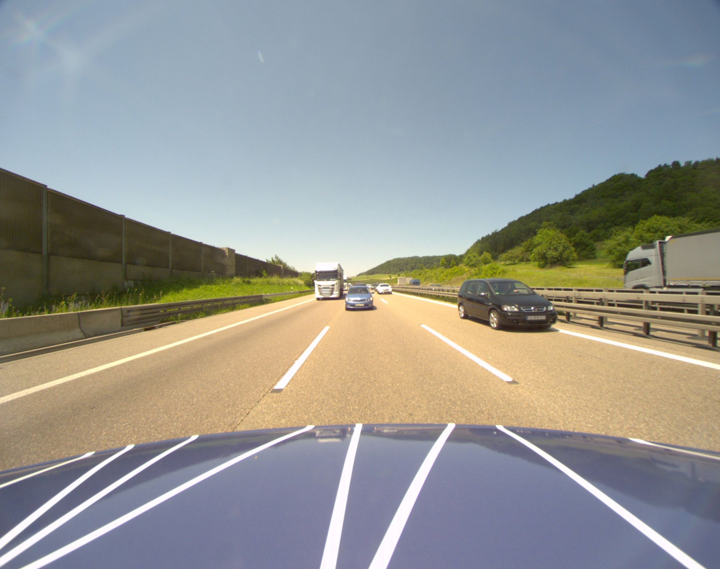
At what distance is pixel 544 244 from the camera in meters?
73.9

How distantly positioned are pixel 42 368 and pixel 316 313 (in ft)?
36.9

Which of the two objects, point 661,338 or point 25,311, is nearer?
point 661,338

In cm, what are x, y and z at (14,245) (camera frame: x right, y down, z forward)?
(-1265, -141, 1002)

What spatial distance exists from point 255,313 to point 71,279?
8.20m

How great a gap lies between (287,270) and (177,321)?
2056 inches

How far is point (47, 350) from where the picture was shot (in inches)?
283

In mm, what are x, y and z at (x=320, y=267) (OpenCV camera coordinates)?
(-4165, -1811, 28600)

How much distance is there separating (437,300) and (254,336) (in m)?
18.4

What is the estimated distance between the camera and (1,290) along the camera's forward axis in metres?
9.57

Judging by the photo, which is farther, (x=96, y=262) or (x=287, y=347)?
(x=96, y=262)

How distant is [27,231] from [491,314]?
17251 millimetres

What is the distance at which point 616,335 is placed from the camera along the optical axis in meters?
8.10

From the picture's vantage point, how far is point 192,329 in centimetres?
1111

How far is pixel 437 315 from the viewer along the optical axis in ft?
43.4

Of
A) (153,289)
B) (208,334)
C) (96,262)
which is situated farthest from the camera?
(153,289)

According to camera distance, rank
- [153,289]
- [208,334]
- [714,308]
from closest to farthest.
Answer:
[714,308] → [208,334] → [153,289]

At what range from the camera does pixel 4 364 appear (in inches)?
243

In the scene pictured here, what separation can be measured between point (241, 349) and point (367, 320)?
19.7 ft

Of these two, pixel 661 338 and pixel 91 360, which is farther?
pixel 661 338

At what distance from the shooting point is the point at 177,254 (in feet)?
71.9

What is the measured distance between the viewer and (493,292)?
449 inches

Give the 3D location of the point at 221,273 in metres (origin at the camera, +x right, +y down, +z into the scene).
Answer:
(-15.24, -1.16, 30.19)
